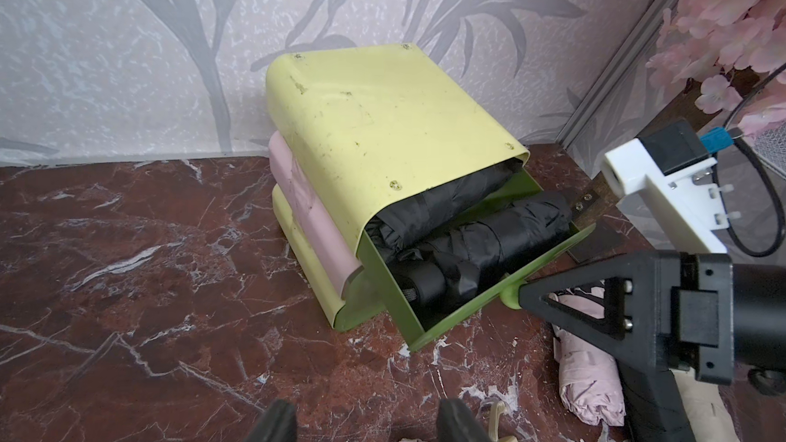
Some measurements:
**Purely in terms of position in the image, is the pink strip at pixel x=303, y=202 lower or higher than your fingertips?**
The pink strip at pixel x=303, y=202 is higher in the image.

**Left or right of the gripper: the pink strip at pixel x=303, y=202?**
From what I can see, left.

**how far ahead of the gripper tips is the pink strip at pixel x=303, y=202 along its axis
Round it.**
Approximately 24 cm.

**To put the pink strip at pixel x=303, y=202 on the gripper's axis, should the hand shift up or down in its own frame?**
Go down.

